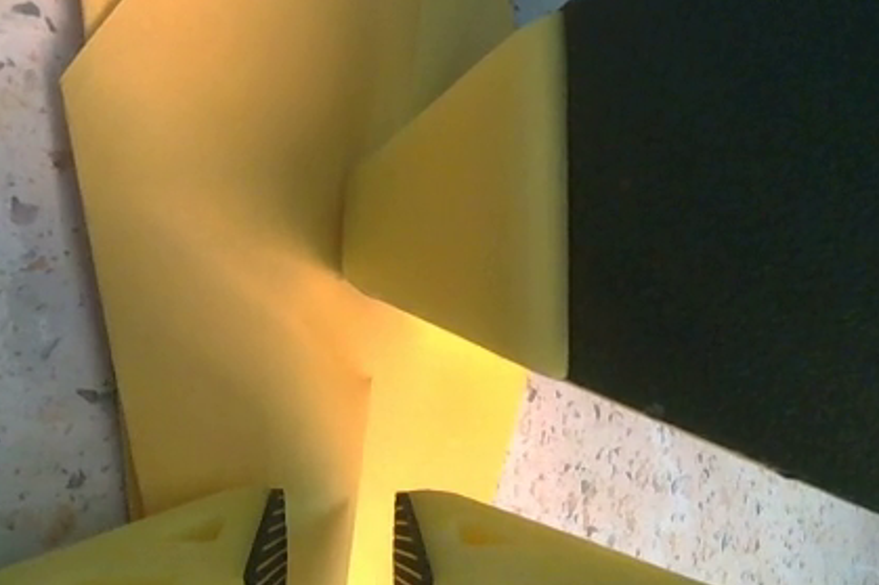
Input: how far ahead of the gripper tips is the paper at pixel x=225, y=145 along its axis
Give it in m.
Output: 0.027 m
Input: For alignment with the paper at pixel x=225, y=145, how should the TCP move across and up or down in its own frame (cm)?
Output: 1.5 cm left, 3.6 cm up
